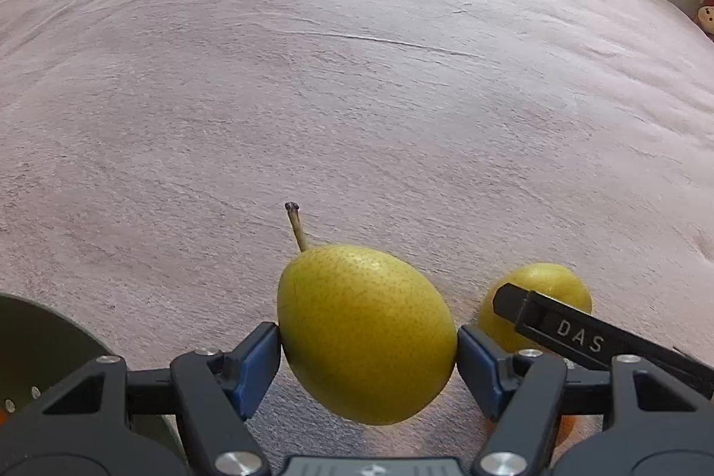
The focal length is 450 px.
Input: How wide is the speckled yellow pear from the gripper's point of view (cm)? Leave out the unit.
Output: 6.2
Input: Give me the range from the camera to the speckled yellow pear. Use cm. Leave out the unit.
Output: 12.7
